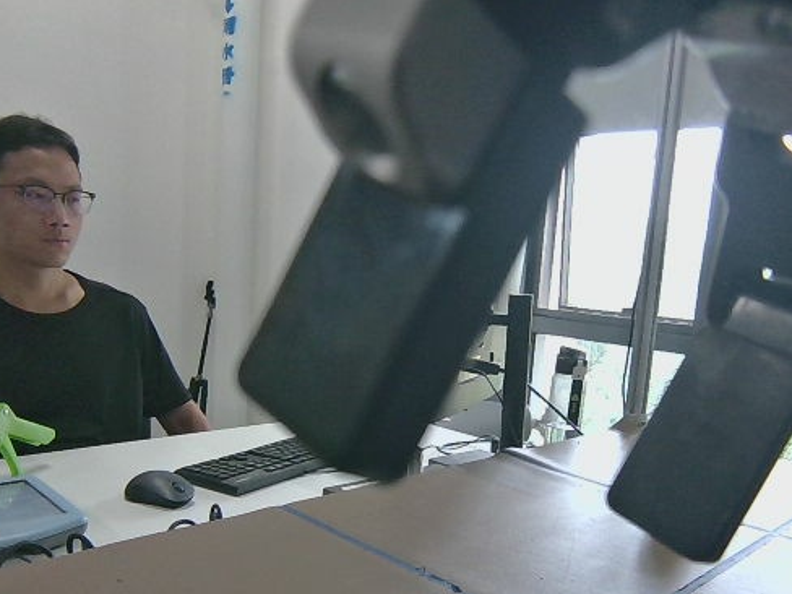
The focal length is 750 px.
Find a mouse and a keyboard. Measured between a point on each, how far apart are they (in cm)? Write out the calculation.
Mouse: at (154, 487), depth ~ 110.5 cm
Keyboard: at (255, 468), depth ~ 126.0 cm
Difference across the image ~ 10.9 cm
Depth difference = 126.0 - 110.5 = 15.5 cm
Distance = sqrt(difference across the image**2 + depth difference**2) = sqrt(10.9**2 + 15.5**2) = 18.9 cm
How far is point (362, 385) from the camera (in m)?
0.115
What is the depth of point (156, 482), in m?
1.113
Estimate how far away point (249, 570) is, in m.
0.665
